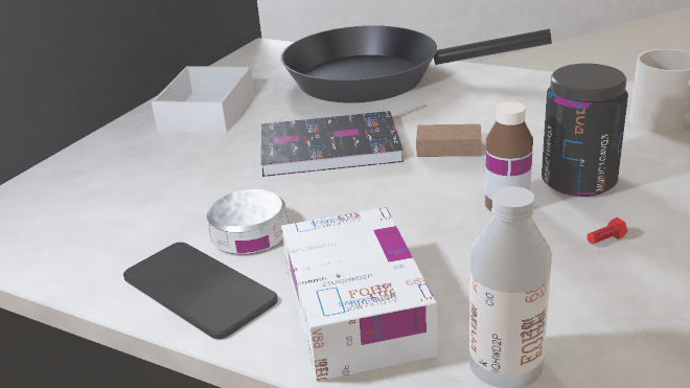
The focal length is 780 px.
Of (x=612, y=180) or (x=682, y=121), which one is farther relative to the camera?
(x=682, y=121)

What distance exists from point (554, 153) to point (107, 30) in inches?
25.42

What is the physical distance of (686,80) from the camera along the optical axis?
954 mm

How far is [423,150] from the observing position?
97.7 cm

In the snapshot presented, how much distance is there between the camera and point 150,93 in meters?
1.210

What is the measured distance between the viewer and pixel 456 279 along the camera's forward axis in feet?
2.479

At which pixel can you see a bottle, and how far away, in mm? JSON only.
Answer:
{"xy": [508, 151], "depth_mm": 812}

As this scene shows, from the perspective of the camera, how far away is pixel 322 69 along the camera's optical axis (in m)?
1.261

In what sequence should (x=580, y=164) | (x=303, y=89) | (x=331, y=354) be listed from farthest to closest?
(x=303, y=89)
(x=580, y=164)
(x=331, y=354)

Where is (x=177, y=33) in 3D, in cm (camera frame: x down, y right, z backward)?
(-25.2, -26.5, -124.1)

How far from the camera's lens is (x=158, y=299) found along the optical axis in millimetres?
752

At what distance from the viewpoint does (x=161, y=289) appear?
0.763 meters

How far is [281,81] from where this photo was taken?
1.241 m

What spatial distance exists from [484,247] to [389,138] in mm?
431

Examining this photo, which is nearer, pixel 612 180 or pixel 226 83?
pixel 612 180

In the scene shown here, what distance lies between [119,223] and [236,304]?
0.773ft

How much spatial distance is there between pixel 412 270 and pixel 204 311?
20.1 cm

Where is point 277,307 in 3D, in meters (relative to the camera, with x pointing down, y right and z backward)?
(0.108, -0.064, -0.737)

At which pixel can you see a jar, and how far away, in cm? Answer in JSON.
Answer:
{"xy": [583, 129], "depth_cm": 82.6}

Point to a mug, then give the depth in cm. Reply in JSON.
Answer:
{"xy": [668, 91], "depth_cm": 96.2}
